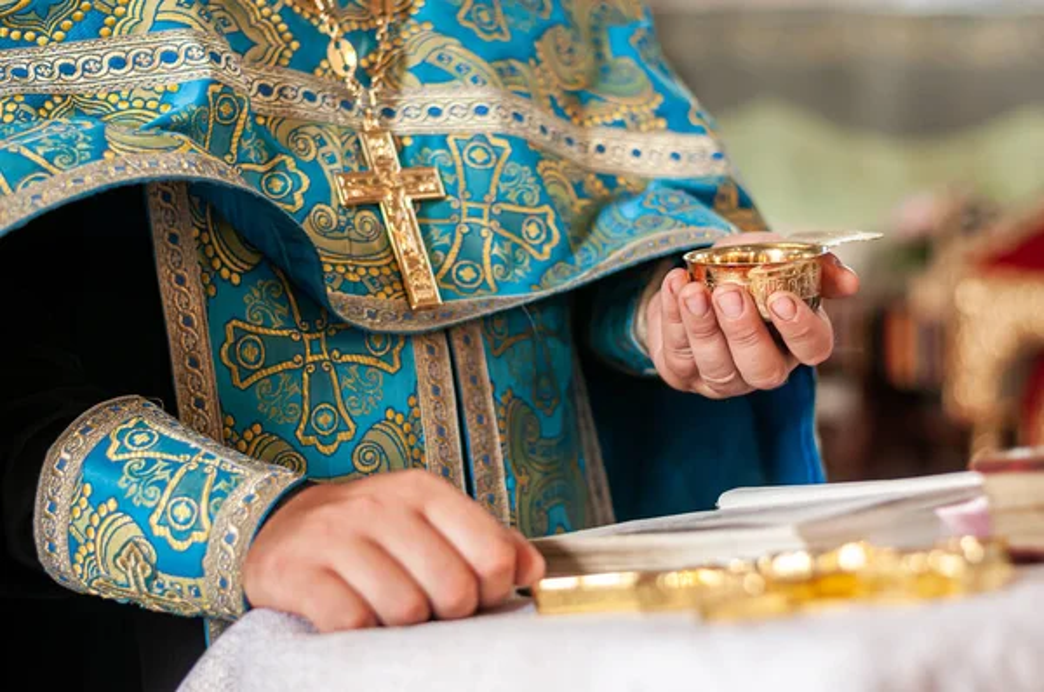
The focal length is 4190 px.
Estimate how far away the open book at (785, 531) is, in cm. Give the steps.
Opposite edges: (533, 542), (973, 500)
True size: about 22.6 cm
Size in pixels = sqrt((973 - 533)^2 + (542 - 500)^2) = 442 px
Distance from the camera = focal length * true size / size in pixels = 4190 * 22.6 / 442 = 214.2 cm
